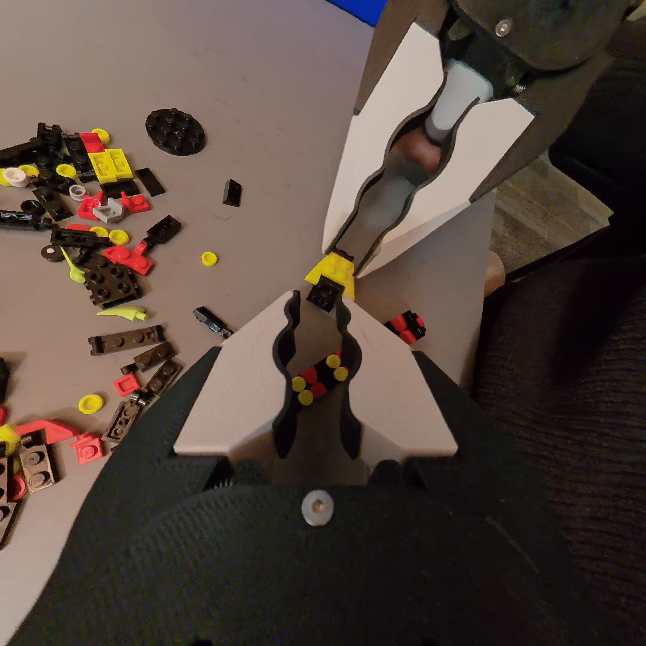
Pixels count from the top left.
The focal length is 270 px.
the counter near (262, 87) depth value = 20.4 centimeters
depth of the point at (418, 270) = 20.8 centimeters
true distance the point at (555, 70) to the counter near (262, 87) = 18.4 centimeters
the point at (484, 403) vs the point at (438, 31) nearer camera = The point at (438, 31)
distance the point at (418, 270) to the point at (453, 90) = 10.5 centimeters
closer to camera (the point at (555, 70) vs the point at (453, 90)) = The point at (555, 70)
